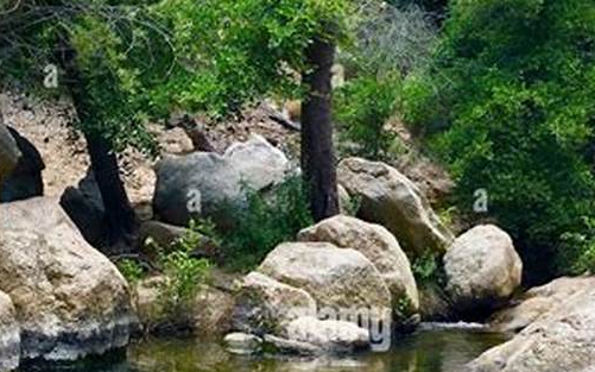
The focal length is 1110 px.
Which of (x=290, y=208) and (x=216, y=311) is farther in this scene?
(x=290, y=208)

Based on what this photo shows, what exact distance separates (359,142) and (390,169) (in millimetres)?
3200

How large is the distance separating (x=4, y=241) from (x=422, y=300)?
6.98 m

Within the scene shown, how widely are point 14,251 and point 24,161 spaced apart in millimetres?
3408

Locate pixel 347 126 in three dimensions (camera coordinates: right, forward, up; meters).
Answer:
(0.97, 21.76, 1.16)

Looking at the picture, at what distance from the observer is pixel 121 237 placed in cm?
1722

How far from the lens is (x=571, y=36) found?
21904 millimetres

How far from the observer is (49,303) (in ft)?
38.4

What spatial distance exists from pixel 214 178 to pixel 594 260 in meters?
6.17

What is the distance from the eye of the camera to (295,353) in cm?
1304

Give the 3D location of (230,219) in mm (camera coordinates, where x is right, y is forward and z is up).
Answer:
(-1008, 16963, -506)

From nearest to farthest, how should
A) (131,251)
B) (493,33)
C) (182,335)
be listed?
1. (182,335)
2. (131,251)
3. (493,33)

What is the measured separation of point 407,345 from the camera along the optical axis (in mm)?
14321

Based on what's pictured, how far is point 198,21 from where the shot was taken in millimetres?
15561

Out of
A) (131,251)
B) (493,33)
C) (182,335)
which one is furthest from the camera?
(493,33)

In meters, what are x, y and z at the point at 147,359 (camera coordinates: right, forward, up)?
(-1.68, 12.57, -1.95)

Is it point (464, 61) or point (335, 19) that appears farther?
point (464, 61)

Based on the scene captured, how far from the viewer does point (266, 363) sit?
12.6 metres

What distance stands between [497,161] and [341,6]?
6124 millimetres

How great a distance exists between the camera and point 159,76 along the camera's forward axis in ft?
53.0

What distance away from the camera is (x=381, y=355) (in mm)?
13414

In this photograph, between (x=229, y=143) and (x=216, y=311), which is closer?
(x=216, y=311)

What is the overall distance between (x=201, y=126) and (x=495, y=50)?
634 cm
